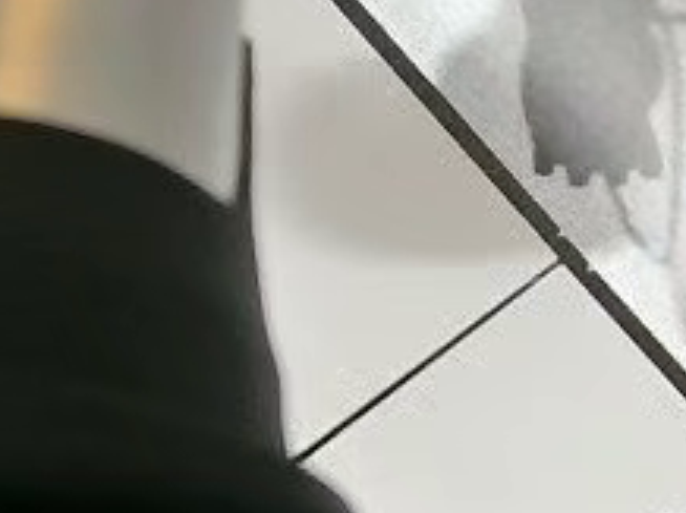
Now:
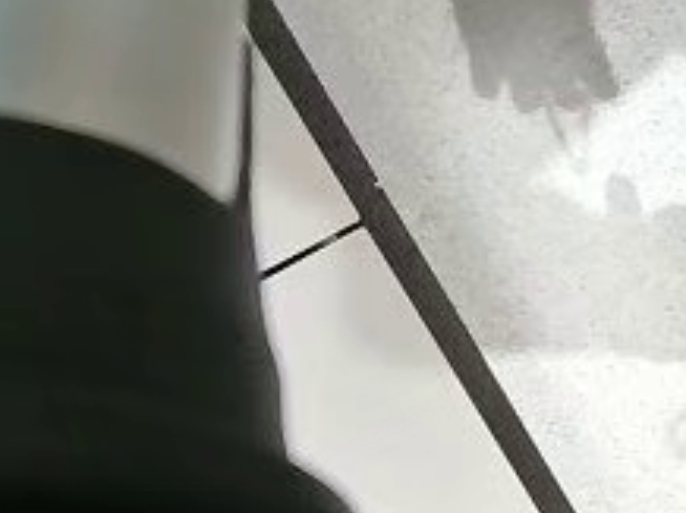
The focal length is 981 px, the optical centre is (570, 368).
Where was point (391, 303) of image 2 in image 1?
[607, 323]
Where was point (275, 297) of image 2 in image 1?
[514, 323]
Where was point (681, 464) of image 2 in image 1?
out of view
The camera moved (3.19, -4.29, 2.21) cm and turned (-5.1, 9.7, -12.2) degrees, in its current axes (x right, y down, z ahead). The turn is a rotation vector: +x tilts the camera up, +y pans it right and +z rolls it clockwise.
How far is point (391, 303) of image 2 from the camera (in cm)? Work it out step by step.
In image 1: (607, 323)
Lens distortion: small
Without the rotation = (607, 323) rotated by (5.1, -9.7, 12.2) degrees = (459, 226)
Shift in y = 226 - 303 = -77 px
Pixels from centre = 226 - 368 = -142 px
Depth = (focal length × move down - pixels from centre × move ahead) / shift = (981 × (-4.29) - (-142) × 2.21) / (-77) = (-4208.49 - (-313.82)) / (-77) = -3894.67 / (-77) = 50.6 cm
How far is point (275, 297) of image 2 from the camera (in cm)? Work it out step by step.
In image 1: (514, 323)
Lens distortion: small
Without the rotation = (514, 323) rotated by (5.1, -9.7, 12.2) degrees = (365, 204)
Shift in y = 204 - 297 = -93 px
Pixels from centre = 204 - 368 = -164 px
Depth = (focal length × move down - pixels from centre × move ahead) / shift = (981 × (-4.29) - (-164) × 2.21) / (-93) = (-4208.49 - (-362.44)) / (-93) = -3846.05 / (-93) = 41.4 cm
